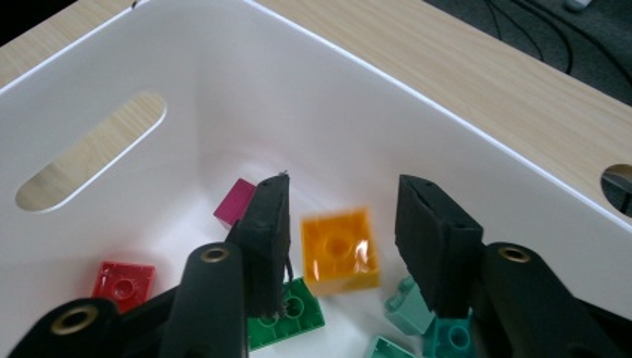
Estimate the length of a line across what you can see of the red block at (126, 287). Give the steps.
Real size ≈ 3.3 cm
Edge pixels: (96, 284), (150, 291)
Size in pixels = √((150 − 96)² + (291 − 284)²) = 54 px
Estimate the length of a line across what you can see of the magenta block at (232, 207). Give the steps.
Real size ≈ 3.1 cm
Edge pixels: (223, 221), (250, 183)
Size in pixels = √((250 − 223)² + (221 − 183)²) = 47 px
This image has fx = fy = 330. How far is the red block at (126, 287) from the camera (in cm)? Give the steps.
Depth = focal length × real size ÷ size in pixels = 330 × 3.3 ÷ 54 = 20.2 cm
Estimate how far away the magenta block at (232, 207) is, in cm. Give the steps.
Depth = focal length × real size ÷ size in pixels = 330 × 3.1 ÷ 47 = 21.8 cm
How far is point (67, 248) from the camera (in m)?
0.18
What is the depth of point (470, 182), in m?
0.13
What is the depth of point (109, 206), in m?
0.19
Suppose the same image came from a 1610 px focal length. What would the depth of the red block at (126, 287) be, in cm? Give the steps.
Depth = focal length × real size ÷ size in pixels = 1610 × 3.3 ÷ 54 = 98.4 cm
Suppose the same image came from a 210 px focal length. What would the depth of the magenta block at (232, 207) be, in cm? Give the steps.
Depth = focal length × real size ÷ size in pixels = 210 × 3.1 ÷ 47 = 13.9 cm
